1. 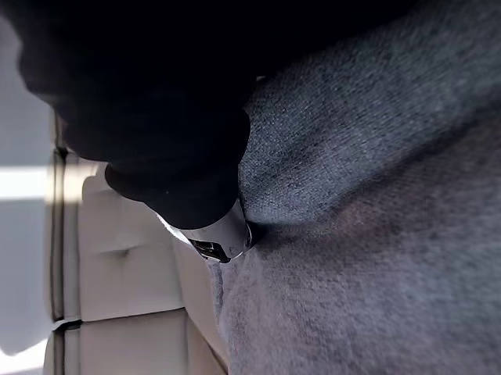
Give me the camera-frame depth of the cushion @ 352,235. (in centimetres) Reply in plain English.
Somewhere near 6.4 cm.
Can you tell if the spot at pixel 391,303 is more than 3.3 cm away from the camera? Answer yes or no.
yes
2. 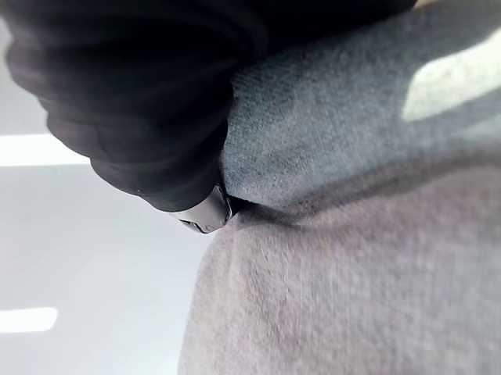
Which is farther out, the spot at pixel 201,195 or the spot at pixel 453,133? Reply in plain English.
The spot at pixel 201,195 is more distant.
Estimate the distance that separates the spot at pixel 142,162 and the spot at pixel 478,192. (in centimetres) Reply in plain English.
About 7.0 cm.
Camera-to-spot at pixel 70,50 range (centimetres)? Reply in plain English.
About 3.5 cm from the camera.
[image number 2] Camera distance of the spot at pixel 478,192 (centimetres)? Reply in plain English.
Around 4.4 cm.
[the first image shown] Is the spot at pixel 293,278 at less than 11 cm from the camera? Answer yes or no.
yes
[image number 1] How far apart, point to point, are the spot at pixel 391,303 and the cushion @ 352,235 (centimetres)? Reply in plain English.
They're about 1.8 cm apart.
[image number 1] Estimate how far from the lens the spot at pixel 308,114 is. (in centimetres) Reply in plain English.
I'd say 6.5 cm.
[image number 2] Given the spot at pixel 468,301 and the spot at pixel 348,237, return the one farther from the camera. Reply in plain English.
The spot at pixel 348,237, I'd say.
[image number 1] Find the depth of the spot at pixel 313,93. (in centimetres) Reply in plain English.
6.2 cm.
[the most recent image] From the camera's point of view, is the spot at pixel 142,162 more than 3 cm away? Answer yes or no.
yes
